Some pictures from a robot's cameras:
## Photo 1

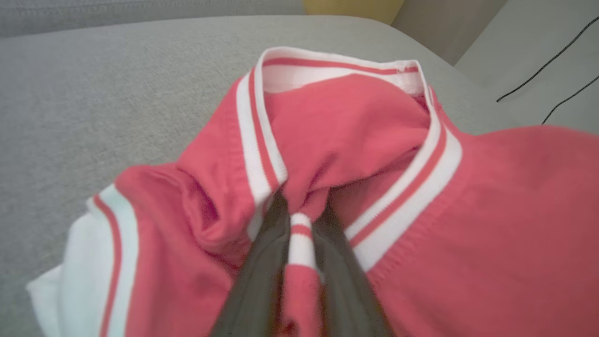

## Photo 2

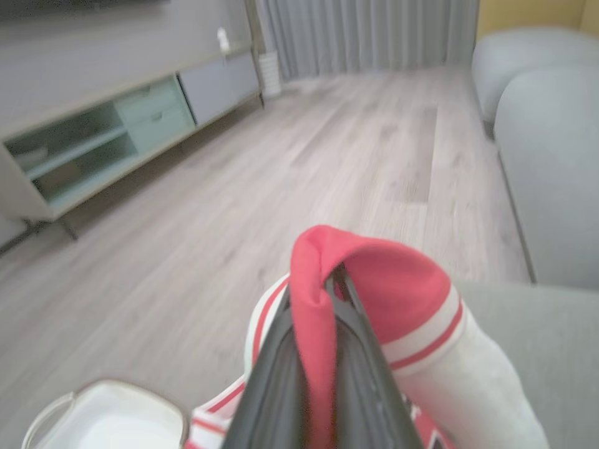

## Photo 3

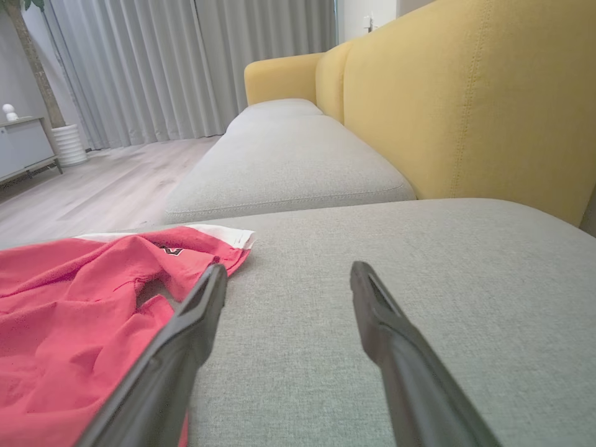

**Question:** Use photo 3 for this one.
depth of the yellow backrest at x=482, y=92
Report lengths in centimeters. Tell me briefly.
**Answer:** I'd say 53.1 centimeters.

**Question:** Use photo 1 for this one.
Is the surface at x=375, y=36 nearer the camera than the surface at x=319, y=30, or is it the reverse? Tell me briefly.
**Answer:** The surface at x=319, y=30 is nearer the lens.

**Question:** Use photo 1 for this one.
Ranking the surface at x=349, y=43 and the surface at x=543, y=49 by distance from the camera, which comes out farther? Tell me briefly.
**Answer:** The more distant is the surface at x=543, y=49.

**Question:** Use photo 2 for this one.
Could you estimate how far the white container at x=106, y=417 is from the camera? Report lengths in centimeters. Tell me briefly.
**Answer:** Somewhere near 58.4 centimeters.

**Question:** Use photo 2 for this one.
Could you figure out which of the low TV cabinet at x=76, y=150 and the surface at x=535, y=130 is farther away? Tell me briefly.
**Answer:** Looks like the low TV cabinet at x=76, y=150.

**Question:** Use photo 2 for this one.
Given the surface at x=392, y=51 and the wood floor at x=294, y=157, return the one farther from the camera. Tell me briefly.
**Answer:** That's the surface at x=392, y=51.

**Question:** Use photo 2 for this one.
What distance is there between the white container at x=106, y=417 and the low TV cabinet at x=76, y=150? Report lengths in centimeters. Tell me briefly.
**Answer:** I'd say 127.6 centimeters.

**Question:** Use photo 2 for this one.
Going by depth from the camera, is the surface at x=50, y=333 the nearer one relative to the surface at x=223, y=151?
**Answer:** Yep.

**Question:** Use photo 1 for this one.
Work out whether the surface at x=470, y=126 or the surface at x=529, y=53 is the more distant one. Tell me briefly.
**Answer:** Looks like the surface at x=529, y=53.

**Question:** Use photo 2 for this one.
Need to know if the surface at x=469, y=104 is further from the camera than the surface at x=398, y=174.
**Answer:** Yep.

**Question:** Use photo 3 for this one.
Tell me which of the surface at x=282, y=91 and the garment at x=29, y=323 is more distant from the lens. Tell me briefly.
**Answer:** The surface at x=282, y=91 is the farther one.

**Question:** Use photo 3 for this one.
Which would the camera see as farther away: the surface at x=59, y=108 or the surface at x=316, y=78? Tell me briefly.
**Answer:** The surface at x=59, y=108, it's more distant.

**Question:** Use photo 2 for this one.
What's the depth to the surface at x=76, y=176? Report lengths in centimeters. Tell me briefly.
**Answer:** It's roughly 162.6 centimeters from the lens.

